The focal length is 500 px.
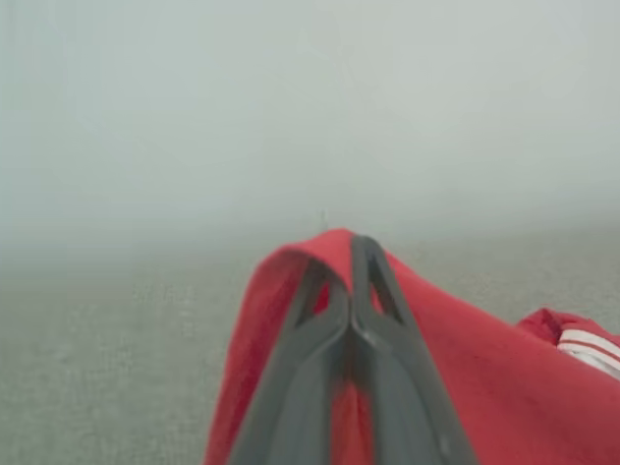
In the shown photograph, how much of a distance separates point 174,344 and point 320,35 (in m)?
0.283

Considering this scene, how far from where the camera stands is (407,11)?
1.353 feet

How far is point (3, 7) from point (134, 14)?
8.8cm

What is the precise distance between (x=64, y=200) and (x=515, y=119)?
440 millimetres

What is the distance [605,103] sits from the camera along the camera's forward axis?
513 millimetres

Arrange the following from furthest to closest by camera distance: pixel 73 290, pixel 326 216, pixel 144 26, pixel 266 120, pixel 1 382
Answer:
pixel 326 216, pixel 266 120, pixel 144 26, pixel 73 290, pixel 1 382

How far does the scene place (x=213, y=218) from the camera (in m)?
0.474

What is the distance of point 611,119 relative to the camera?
52.7 cm

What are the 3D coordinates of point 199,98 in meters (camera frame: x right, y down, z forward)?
(-0.092, -0.112, 0.410)

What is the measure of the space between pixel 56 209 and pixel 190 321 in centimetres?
24.3

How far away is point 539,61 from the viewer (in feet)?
1.533

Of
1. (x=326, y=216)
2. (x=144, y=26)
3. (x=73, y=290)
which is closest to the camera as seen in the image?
(x=73, y=290)

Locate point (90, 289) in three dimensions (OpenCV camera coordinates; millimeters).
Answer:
(-123, 32, 277)

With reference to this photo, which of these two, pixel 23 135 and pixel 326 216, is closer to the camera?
pixel 23 135

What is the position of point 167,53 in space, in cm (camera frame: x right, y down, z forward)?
(-11.1, -14.0, 38.6)

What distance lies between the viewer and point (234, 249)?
0.498 metres

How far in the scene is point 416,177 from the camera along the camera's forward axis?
507 millimetres

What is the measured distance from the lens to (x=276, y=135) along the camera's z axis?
444mm

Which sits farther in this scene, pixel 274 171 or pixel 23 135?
pixel 274 171

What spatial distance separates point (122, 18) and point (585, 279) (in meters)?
0.387

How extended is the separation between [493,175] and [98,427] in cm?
45.9

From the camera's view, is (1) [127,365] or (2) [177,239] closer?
(1) [127,365]

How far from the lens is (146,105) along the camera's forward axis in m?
0.403
